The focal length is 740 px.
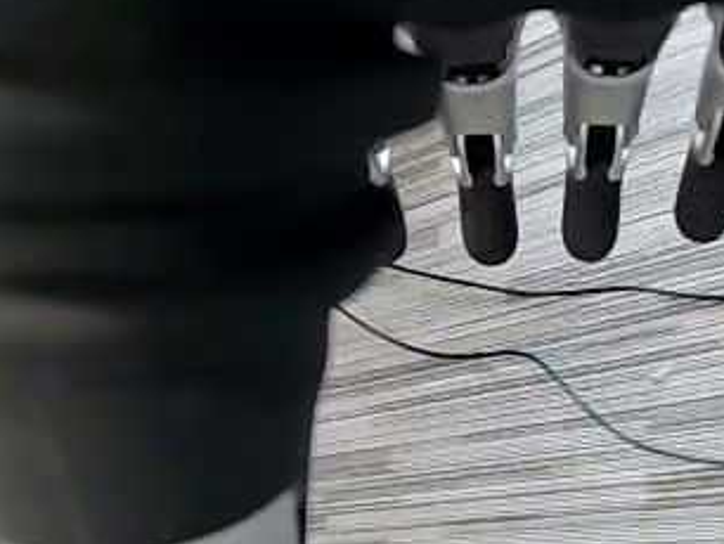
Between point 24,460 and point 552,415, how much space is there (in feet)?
2.27

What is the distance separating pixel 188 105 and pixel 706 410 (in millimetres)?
647

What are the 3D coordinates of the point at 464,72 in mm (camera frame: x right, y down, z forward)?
(17, -32, 125)

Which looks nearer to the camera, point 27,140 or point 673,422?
point 27,140

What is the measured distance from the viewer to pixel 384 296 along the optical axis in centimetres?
88.9

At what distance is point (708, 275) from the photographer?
0.65 metres

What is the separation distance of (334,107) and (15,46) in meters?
0.02

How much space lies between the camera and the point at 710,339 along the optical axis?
0.63m

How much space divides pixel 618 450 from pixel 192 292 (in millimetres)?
660

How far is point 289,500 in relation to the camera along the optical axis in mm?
66

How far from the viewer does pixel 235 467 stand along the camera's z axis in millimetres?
60

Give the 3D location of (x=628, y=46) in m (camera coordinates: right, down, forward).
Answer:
(0.041, -0.034, 0.115)

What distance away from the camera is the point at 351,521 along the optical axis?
0.81 m

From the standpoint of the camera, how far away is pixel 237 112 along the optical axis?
0.172 feet

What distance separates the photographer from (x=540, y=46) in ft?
2.83

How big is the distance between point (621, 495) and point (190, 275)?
65.5cm

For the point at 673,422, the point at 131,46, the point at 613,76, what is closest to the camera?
the point at 131,46

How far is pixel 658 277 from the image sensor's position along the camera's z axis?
0.68 meters

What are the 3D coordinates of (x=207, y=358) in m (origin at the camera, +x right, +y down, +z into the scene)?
(-0.011, 0.007, 0.056)

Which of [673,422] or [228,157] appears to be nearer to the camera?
[228,157]

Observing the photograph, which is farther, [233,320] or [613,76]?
[613,76]

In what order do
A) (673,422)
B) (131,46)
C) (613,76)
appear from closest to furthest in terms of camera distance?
(131,46) < (613,76) < (673,422)
